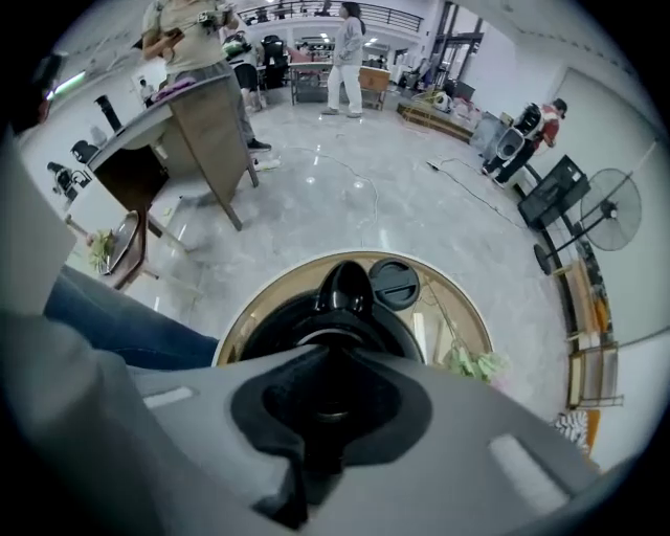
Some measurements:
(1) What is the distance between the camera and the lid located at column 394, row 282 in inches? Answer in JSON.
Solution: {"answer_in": 9.4}
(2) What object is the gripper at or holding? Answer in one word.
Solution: Teapot
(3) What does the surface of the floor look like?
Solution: The floor is glossy and pale grey, with a faint marble-like pattern.
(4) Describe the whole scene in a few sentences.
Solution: A wide fisheye view shows a gripper over a black pot with a spout, which sits on a round stand with a black lid beside it. Beyond it is a large, bright room with a shiny grey floor, a desk on the left and a standing fan on the right. Several people are standing around the room, and cables run across the floor.
